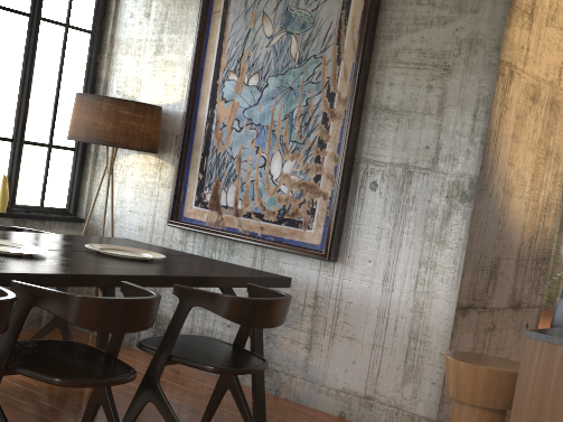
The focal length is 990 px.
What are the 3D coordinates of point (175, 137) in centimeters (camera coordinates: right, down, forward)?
(-89, -62, 830)

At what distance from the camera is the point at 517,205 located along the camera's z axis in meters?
7.21

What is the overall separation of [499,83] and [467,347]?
71.8 inches

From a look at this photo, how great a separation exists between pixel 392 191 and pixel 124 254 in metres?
1.95

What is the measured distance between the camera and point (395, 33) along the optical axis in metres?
7.10

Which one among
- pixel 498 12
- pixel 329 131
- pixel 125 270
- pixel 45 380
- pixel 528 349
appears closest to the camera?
pixel 528 349

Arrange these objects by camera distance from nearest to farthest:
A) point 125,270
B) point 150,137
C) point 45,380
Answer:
point 45,380 < point 125,270 < point 150,137

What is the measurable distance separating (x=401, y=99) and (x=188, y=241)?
2.21 metres

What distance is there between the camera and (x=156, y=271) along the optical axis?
5.78 m

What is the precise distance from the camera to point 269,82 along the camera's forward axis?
7.67 m

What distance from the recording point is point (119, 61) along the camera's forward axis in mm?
8764

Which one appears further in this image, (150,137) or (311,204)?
(150,137)

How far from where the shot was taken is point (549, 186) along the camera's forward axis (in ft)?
25.0

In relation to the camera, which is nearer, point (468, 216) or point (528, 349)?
point (528, 349)

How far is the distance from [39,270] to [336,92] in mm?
3027

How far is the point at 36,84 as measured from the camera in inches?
329

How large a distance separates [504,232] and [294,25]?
2200 millimetres

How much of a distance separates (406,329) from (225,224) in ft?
5.82

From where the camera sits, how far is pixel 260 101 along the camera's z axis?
7714mm

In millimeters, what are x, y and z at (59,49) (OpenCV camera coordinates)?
(-1894, -1375, 8496)

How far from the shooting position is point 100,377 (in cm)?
476

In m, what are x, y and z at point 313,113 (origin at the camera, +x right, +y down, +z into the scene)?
(0.24, -0.72, 7.40)

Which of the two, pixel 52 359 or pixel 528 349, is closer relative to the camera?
pixel 528 349
